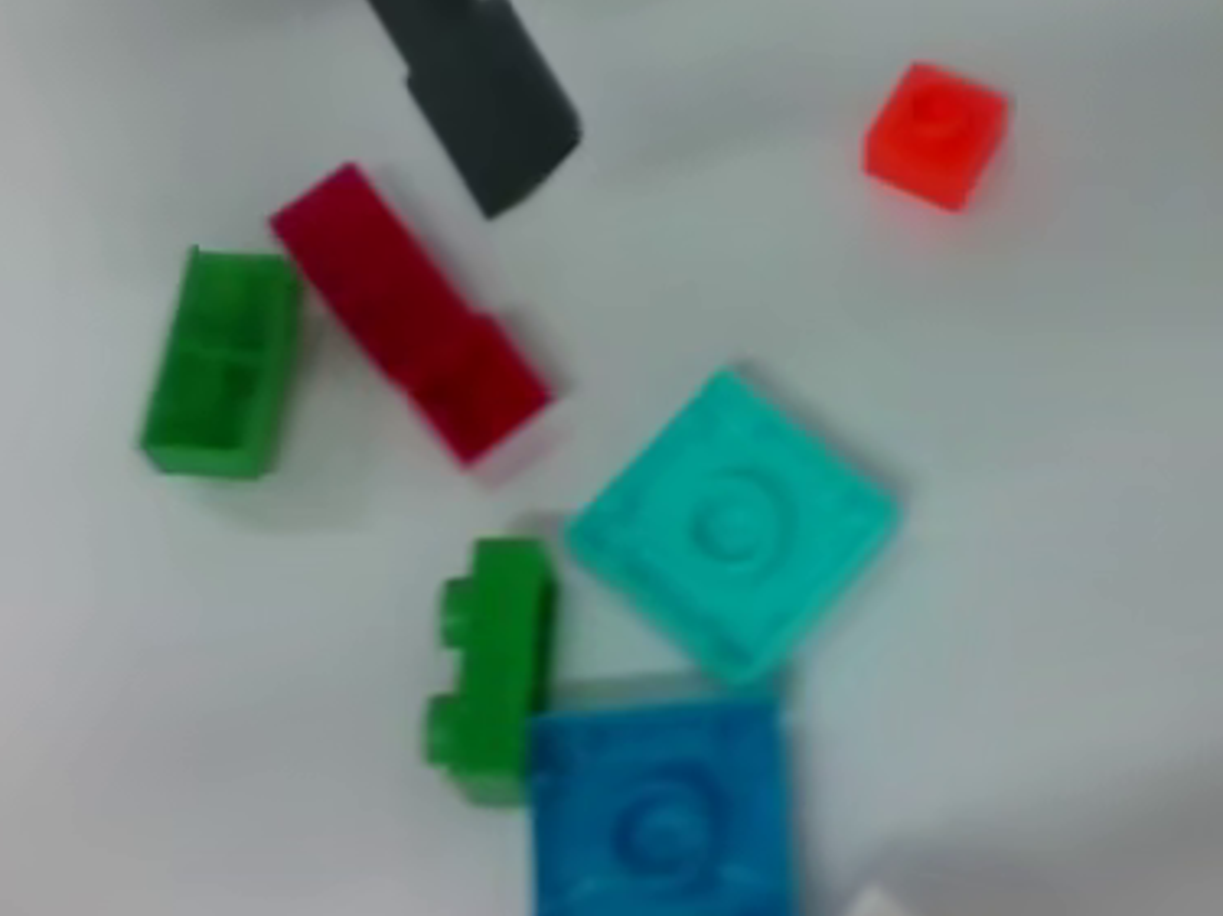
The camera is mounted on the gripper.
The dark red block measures 1.6 centimeters across.
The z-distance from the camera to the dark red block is 28.4 centimeters.
